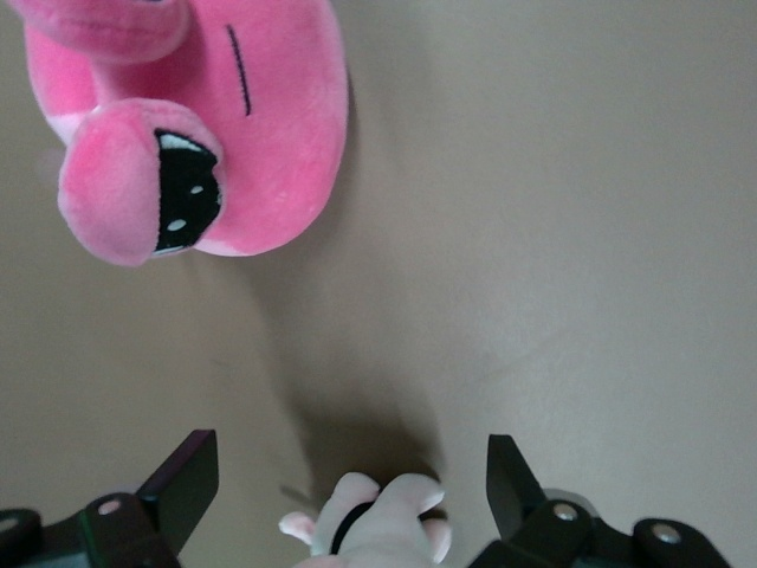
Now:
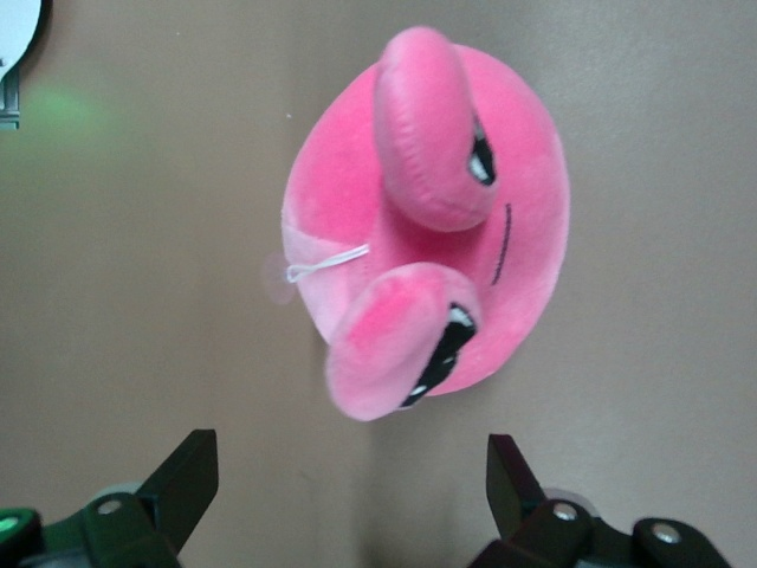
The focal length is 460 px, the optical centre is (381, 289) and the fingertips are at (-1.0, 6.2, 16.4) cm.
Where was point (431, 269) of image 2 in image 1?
[128, 102]
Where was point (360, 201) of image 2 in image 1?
[73, 63]
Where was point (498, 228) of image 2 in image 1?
[224, 53]
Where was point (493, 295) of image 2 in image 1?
[255, 125]
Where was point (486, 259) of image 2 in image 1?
[224, 88]
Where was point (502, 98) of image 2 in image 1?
out of view
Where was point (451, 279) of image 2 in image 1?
[153, 107]
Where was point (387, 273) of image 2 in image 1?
[86, 117]
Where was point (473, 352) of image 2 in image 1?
[273, 188]
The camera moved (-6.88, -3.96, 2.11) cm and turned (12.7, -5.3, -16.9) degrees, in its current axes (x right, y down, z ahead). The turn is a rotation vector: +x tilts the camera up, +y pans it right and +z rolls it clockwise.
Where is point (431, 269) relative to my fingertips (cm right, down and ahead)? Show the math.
Match in image 1: (128, 102)
Lens distortion: small
Corrected for the turn = (128, 102) rotated by (-12.7, 5.3, 16.9) degrees = (240, 165)
Disparity in x = 240 - 431 = -191 px
Pixels from centre = 240 - 381 = -141 px
Depth = (focal length * move right - pixels from centre * move ahead) / disparity = (460 * (-6.88) - (-141) * 2.11) / (-191) = (-3164.8 - (-297.51)) / (-191) = -2867.29 / (-191) = 15.0 cm
Right of the camera = (x - centre x) * depth / focal length = (431 - 381) * 15.0 / 460 = 1.6 cm
Down from the camera = (y - centre y) * depth / focal length = (269 - 289) * 15.0 / 460 = -0.7 cm
From the fingertips = (right, down, depth) - fingertips = (1.6, -0.7, 15.0) - (-1.0, 6.2, 16.4) = (2.6, -6.9, -1.4) cm
Would the fingertips close on that exact spot? no
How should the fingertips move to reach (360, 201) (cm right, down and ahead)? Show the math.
Match in image 1: (73, 63)
Lens distortion: small
Corrected for the turn = (73, 63) rotated by (-12.7, 5.3, 16.9) degrees = (208, 124)
Disparity in x = 208 - 360 = -152 px
Pixels from centre = 208 - 381 = -173 px
Depth = (focal length * move right - pixels from centre * move ahead) / disparity = (460 * (-6.88) - (-173) * 2.11) / (-152) = (-3164.8 - (-365.03)) / (-152) = -2799.77 / (-152) = 18.4 cm
Right of the camera = (x - centre x) * depth / focal length = (360 - 381) * 18.4 / 460 = -0.8 cm
Down from the camera = (y - centre y) * depth / focal length = (201 - 289) * 18.4 / 460 = -3.5 cm
From the fingertips = (right, down, depth) - fingertips = (-0.8, -3.5, 18.4) - (-1.0, 6.2, 16.4) = (0.2, -9.7, 2.0) cm
Would the fingertips close on that exact spot? no
